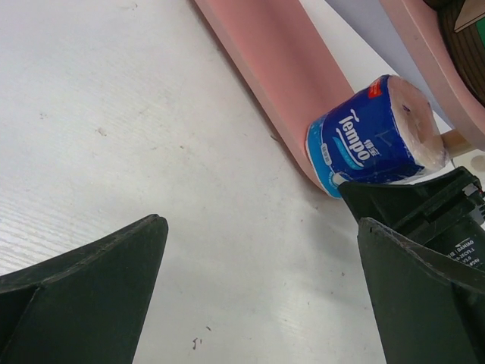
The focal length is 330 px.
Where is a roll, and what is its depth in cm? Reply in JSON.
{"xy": [374, 143], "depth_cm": 31.1}
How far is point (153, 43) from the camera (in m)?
0.333
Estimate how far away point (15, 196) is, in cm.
22.3
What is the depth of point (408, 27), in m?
0.257
